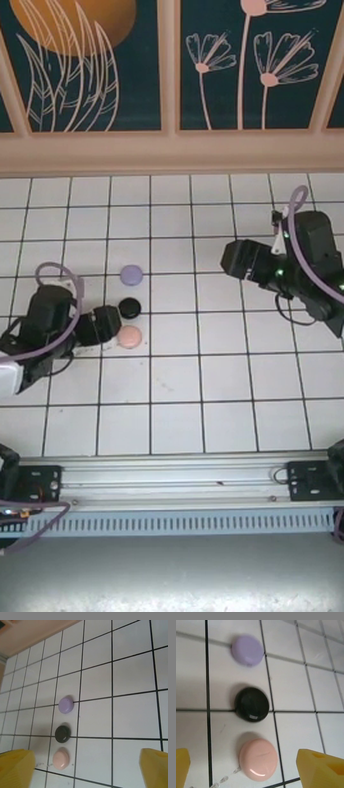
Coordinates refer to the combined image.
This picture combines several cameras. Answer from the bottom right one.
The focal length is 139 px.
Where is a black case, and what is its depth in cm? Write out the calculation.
Position in the image: (252, 704)
Edge pixels: (252, 687), (252, 722)
Apparent size = 722 − 687 = 35 px
Actual size ≈ 4.7 cm
Distance = focal length × actual size ÷ apparent size = 139 × 4.7 ÷ 35 = 18.7 cm
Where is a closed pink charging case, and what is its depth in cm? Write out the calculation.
Position in the image: (258, 759)
Edge pixels: (244, 743), (272, 775)
Apparent size = √((272 − 244)² + (775 − 743)²) = 43 px
Actual size ≈ 4.9 cm
Distance = focal length × actual size ÷ apparent size = 139 × 4.9 ÷ 43 = 15.8 cm
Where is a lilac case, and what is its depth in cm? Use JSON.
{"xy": [247, 649], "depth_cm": 19.5}
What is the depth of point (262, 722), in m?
0.198
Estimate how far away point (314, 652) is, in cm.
30.9
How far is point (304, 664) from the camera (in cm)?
28.0
